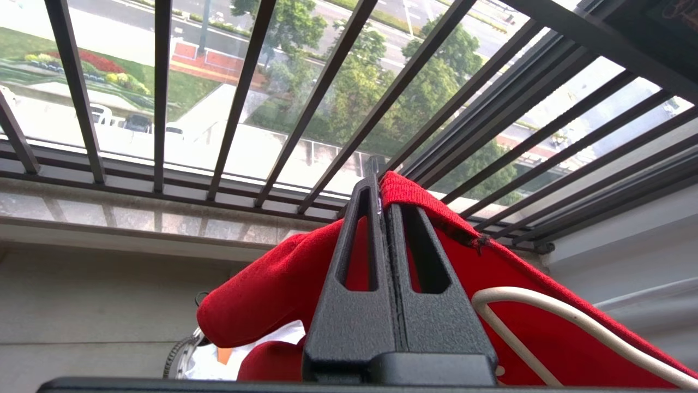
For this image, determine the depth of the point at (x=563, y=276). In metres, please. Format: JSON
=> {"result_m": 1.44}
